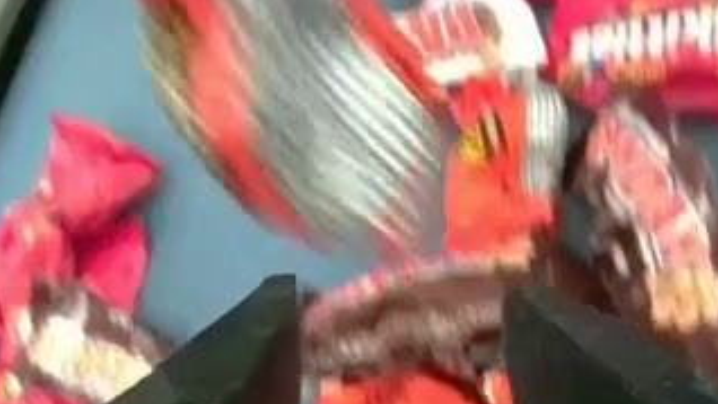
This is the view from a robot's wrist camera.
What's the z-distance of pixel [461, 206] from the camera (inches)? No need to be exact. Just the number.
9

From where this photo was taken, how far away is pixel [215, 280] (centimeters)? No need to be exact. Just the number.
28

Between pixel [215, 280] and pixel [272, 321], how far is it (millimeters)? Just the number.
196

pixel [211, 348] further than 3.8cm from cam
yes

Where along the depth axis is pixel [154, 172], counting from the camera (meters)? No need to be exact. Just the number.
0.31

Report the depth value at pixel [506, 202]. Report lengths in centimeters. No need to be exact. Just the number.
22

